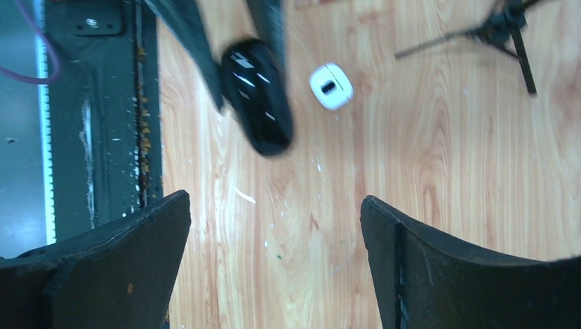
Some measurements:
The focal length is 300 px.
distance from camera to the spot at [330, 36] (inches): 15.7
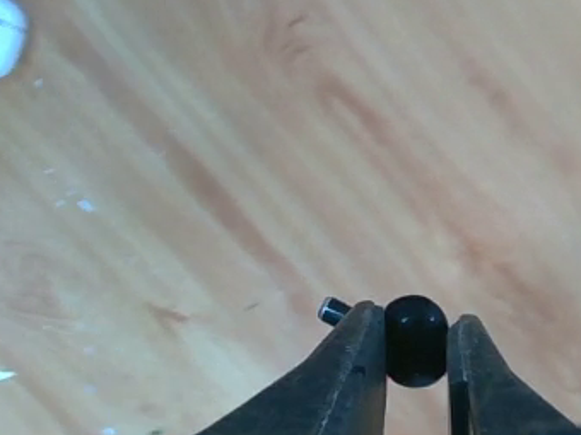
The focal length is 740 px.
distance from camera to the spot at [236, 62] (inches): 17.4
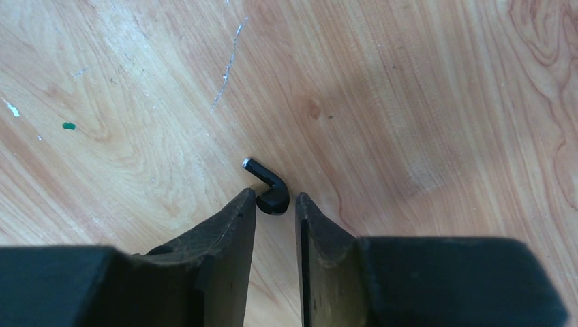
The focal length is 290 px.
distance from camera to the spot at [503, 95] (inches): 5.3
